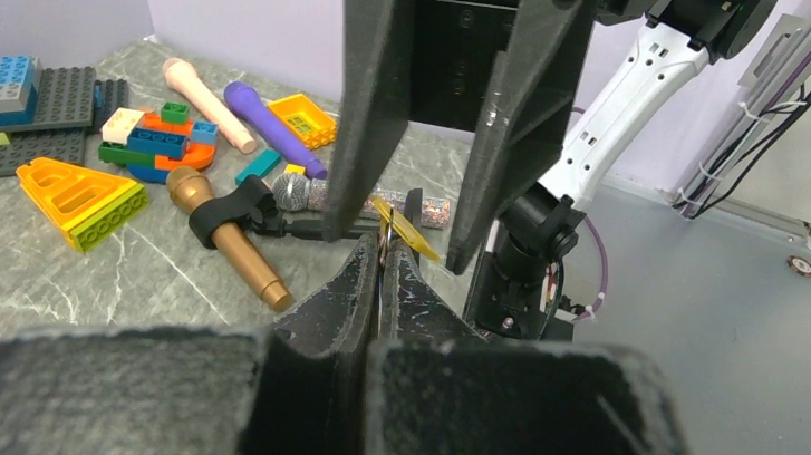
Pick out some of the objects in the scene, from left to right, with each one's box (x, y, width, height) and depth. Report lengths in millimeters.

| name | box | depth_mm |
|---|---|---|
| green toy block | [98, 142, 57, 25] | 592 |
| blue toy block | [126, 128, 61, 31] | 595 |
| blue toy block | [126, 165, 44, 19] | 612 |
| orange toy block | [142, 113, 52, 24] | 674 |
| orange toy block | [154, 142, 62, 29] | 635 |
| green toy block | [161, 103, 29, 22] | 673 |
| brown microphone | [166, 166, 127, 146] | 580 |
| black strap | [189, 175, 90, 75] | 563 |
| blue toy block | [190, 122, 29, 23] | 651 |
| purple microphone | [223, 81, 105, 99] | 735 |
| blue toy block | [235, 148, 46, 37] | 683 |

